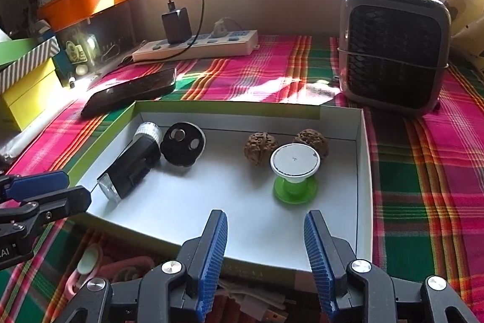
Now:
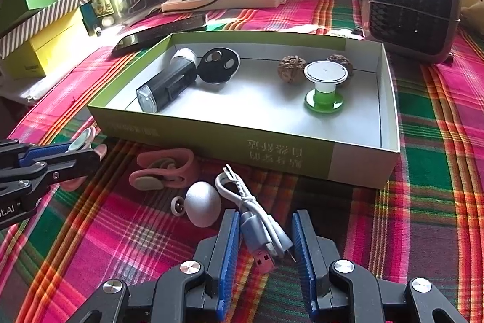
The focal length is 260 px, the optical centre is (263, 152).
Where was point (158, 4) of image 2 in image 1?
[130, 50]
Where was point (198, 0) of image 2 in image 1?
[168, 49]
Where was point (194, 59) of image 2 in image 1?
[156, 137]
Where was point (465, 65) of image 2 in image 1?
[454, 109]
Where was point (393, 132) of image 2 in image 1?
[368, 241]
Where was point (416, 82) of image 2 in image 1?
[399, 144]
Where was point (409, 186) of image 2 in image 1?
hidden
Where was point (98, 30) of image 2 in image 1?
[71, 81]
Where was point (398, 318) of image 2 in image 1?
on the gripper
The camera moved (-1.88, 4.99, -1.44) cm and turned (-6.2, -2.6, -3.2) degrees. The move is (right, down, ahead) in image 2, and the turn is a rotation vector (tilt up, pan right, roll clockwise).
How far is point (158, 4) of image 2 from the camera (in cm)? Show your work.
Same point in image 1: (130, 50)
Lens distortion: too large to triangulate
Depth by eye ≈ 58.7 cm
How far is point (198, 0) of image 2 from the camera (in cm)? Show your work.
Same point in image 1: (168, 49)
Lens distortion: too large to triangulate
Depth by eye ≈ 44.0 cm
